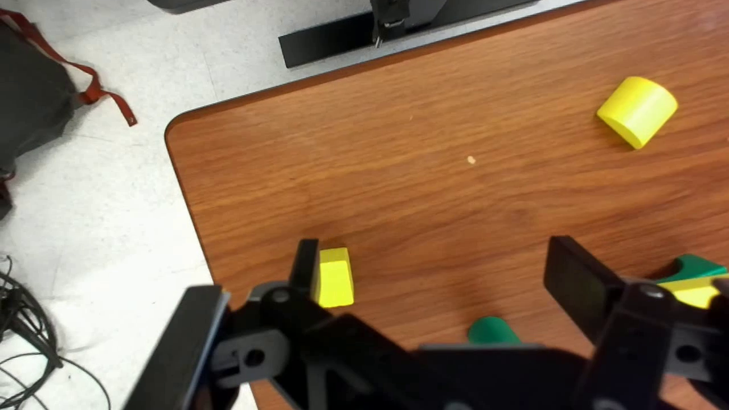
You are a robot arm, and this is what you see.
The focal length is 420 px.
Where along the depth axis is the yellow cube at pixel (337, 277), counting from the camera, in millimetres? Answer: The yellow cube at pixel (337, 277) sits about 247mm away.
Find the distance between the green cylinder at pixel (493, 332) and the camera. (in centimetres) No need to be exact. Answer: About 28cm.
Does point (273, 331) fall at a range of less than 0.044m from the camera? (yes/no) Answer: No.
